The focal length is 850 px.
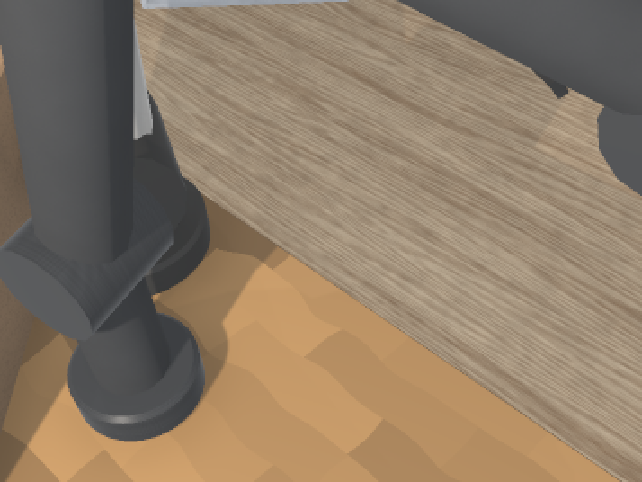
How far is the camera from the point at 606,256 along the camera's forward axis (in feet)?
6.252

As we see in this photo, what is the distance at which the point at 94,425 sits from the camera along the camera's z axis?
24.85 inches

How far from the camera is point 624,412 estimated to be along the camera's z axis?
1649 mm

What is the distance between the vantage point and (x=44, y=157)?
16.65 inches

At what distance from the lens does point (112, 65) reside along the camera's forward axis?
1.259 feet

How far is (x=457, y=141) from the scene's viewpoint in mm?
2180

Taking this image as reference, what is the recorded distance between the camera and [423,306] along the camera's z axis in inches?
72.53
